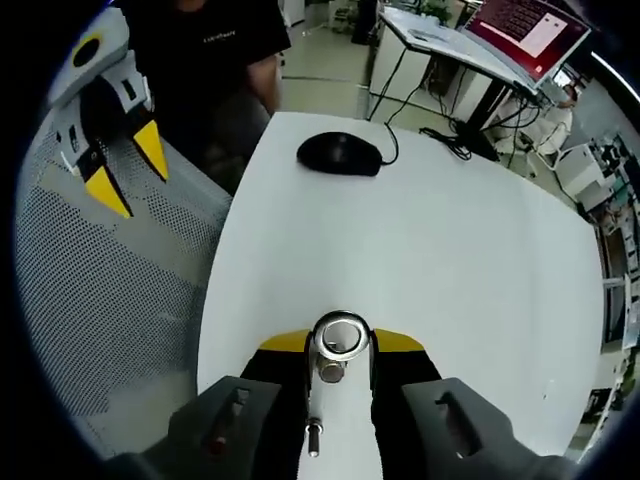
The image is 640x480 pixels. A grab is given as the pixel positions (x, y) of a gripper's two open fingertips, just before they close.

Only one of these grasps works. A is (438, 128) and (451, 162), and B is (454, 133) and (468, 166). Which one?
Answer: B

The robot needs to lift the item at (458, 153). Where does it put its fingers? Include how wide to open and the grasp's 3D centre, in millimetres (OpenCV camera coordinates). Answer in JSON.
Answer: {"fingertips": [[451, 133], [469, 166]], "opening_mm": 84, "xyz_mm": [238, -166, 315]}

